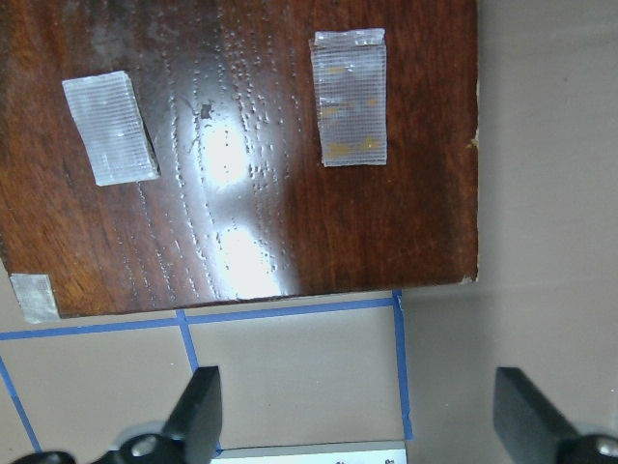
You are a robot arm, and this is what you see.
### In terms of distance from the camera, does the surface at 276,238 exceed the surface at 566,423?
Yes.

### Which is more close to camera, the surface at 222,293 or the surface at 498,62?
The surface at 222,293.

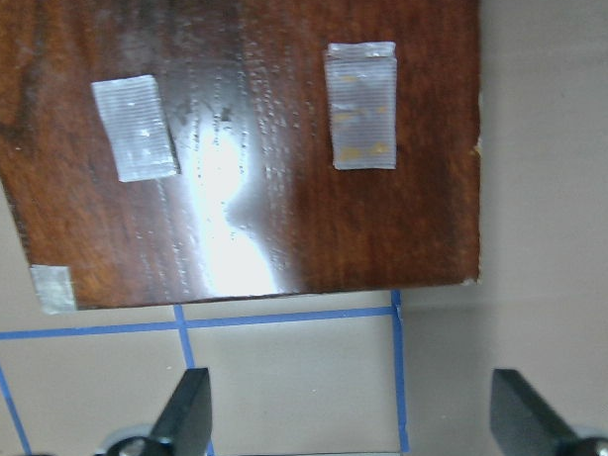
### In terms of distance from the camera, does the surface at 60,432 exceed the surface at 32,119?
Yes.

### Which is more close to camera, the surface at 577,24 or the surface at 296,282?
The surface at 296,282.

